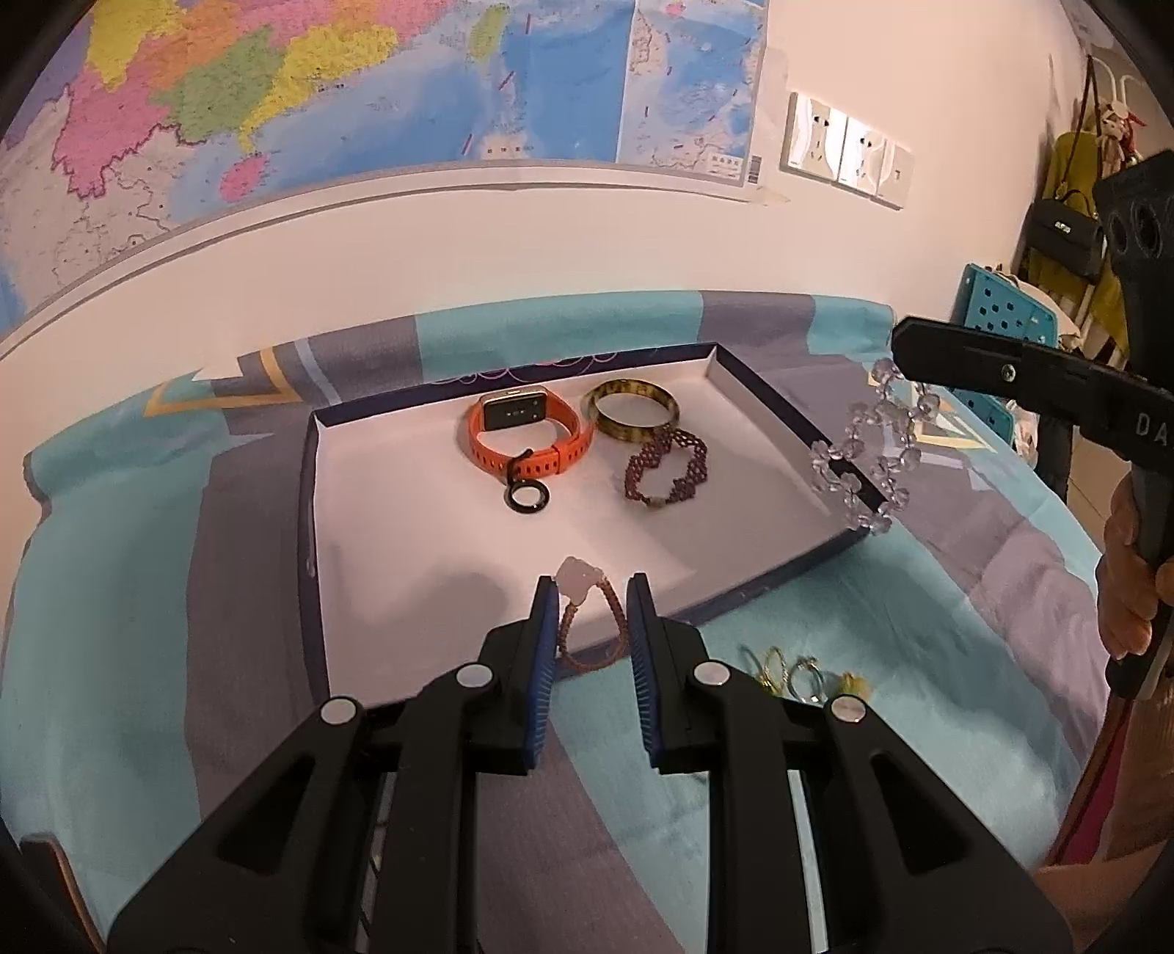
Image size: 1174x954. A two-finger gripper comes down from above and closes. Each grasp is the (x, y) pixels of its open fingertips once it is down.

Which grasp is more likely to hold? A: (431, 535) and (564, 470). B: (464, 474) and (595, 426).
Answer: B

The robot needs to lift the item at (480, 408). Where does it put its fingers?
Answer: [[453, 445], [608, 445]]

